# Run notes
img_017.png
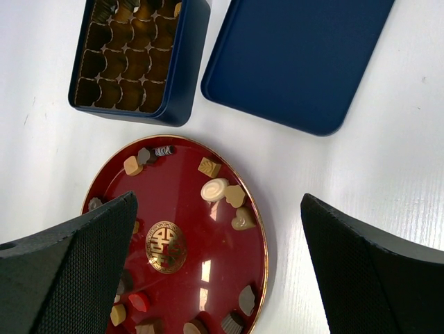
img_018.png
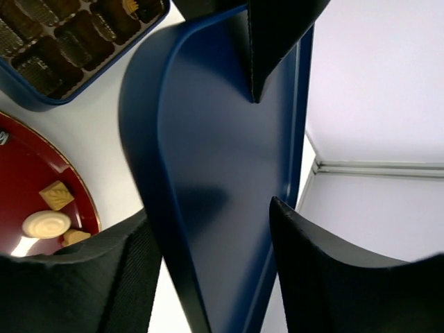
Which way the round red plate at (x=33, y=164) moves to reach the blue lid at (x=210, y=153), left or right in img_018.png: right.
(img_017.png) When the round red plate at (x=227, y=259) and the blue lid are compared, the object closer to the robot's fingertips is the round red plate.
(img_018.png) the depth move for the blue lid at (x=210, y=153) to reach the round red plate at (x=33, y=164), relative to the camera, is farther
